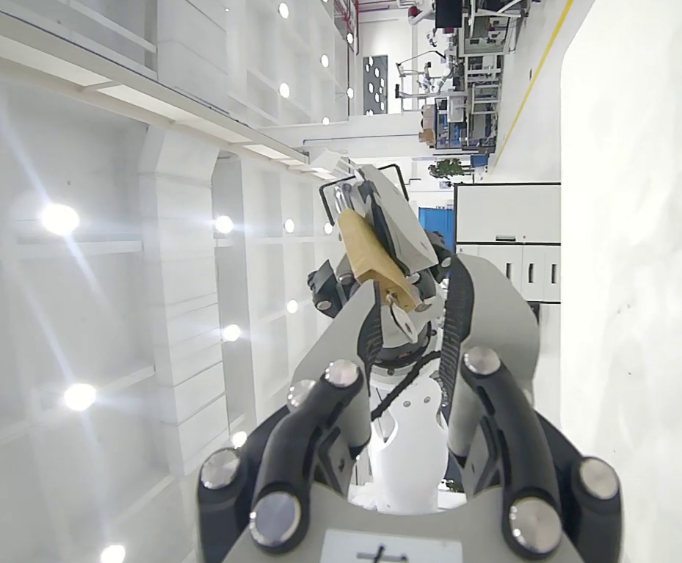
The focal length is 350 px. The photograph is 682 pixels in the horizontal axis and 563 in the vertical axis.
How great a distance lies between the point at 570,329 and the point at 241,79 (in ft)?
17.26

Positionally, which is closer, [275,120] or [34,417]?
[34,417]

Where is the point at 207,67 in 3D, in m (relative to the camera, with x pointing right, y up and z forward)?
(-1.574, 2.547, 4.238)

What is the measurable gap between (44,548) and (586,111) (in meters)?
4.62

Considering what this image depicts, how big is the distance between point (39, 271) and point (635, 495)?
3952 millimetres

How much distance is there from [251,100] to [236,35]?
775 mm

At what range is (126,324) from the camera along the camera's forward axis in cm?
373.7

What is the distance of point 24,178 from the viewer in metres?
2.96

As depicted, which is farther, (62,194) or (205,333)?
(205,333)

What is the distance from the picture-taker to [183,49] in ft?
12.92

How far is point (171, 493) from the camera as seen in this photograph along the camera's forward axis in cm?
405.2

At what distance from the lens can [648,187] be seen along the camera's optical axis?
10.33 inches

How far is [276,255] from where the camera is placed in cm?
552.7

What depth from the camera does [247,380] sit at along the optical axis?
16.315 feet

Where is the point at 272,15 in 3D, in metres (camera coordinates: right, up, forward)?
(-0.987, 3.841, 5.017)

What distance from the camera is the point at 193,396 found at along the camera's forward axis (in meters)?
4.19

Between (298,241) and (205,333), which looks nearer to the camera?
(205,333)

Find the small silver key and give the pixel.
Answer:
[404,324]
